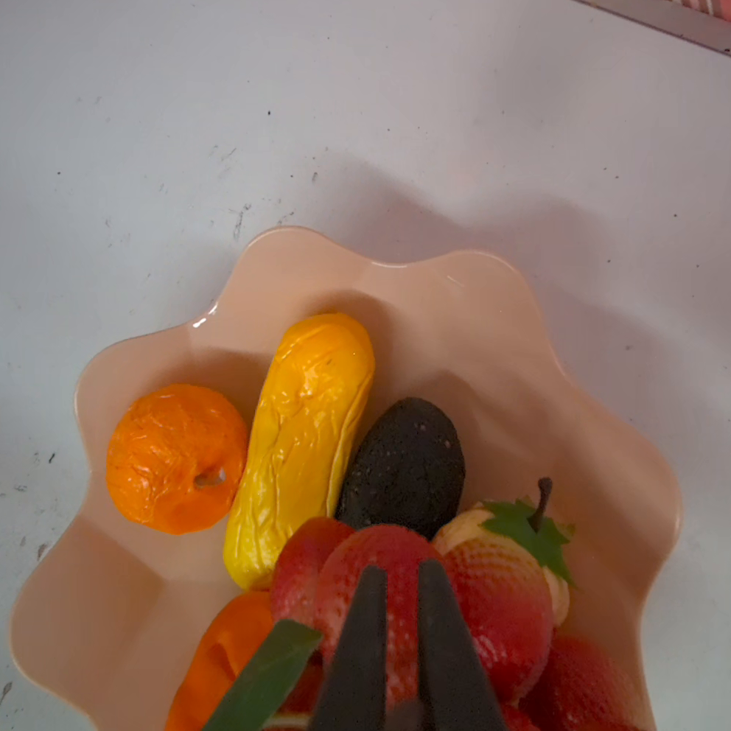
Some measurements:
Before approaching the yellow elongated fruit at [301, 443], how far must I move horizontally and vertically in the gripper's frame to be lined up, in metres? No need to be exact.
0.04 metres left, 0.05 metres down.
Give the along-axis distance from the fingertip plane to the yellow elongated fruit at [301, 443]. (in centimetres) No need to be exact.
10 centimetres.
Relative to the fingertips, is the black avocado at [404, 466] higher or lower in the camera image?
Higher.
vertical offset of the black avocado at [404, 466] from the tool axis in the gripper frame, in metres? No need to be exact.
0.06 metres down.
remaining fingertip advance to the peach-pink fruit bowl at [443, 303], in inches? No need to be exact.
5 inches.
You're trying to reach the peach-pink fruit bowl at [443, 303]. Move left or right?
Right.
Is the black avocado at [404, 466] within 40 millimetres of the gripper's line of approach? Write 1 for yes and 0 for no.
0
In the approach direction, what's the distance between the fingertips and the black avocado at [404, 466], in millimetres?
92 millimetres.
